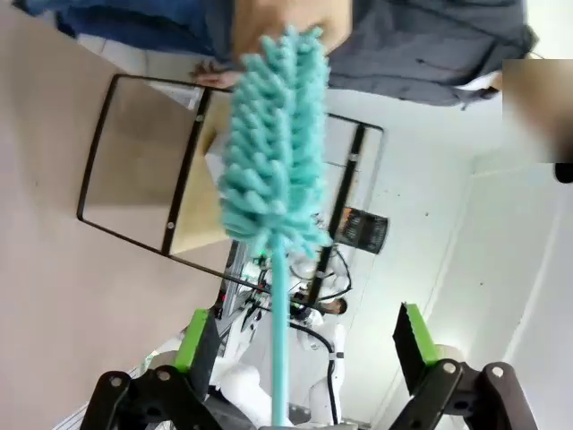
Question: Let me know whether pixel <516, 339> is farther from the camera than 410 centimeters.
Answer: No

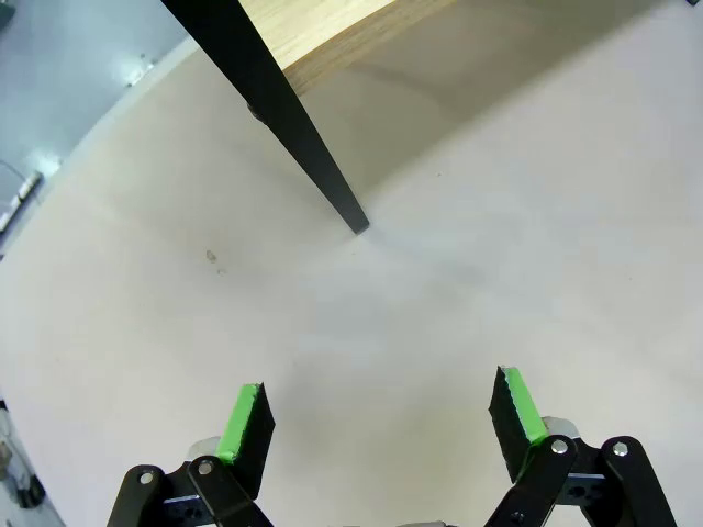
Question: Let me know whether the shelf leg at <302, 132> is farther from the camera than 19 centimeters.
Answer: No

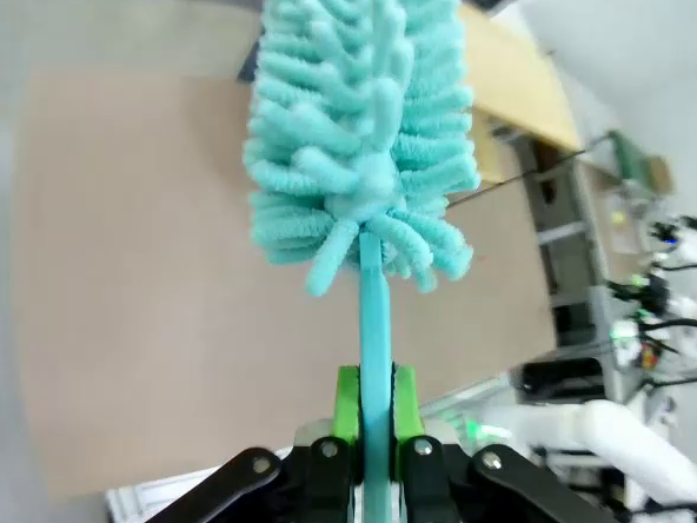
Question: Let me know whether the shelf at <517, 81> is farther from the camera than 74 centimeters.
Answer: No

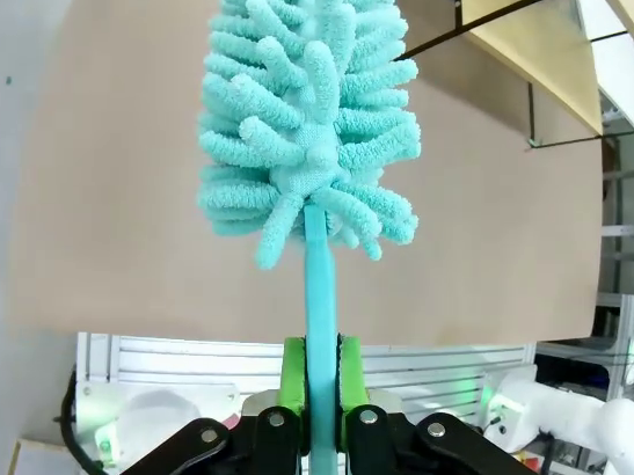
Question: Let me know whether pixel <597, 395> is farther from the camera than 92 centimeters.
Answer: Yes

